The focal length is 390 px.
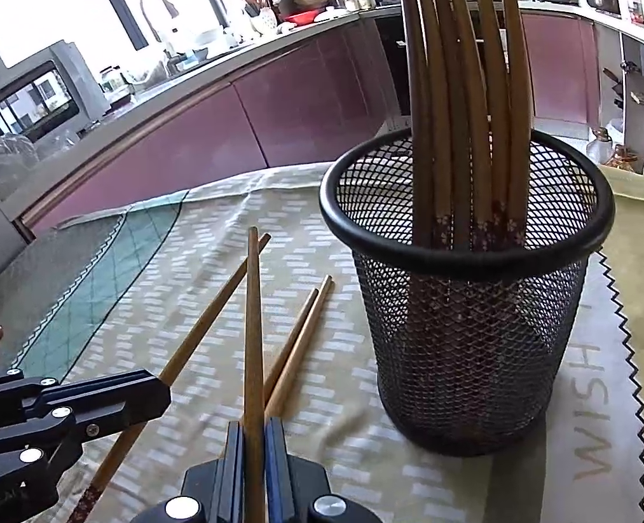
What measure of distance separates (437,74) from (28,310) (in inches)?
16.40

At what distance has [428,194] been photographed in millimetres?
137

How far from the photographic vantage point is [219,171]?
3.291 feet

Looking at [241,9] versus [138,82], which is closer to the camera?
[138,82]

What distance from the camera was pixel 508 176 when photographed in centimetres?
12.4

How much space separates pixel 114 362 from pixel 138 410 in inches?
4.35

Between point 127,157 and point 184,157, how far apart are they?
0.566ft

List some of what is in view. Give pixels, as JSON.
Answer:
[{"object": "black mesh holder", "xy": [465, 304]}]

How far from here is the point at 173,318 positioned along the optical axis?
0.803ft

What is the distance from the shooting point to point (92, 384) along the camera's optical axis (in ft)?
0.43

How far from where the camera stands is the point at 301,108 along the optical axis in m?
1.41

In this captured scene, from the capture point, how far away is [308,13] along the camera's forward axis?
6.690 ft

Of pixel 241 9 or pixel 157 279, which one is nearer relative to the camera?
pixel 157 279

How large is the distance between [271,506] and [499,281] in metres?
0.07

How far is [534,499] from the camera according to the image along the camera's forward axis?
0.11 metres

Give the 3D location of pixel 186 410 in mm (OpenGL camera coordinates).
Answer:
(-69, -76, -182)

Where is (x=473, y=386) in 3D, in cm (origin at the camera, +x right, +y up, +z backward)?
(4.8, -3.5, -10.9)

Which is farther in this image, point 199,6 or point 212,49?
point 199,6
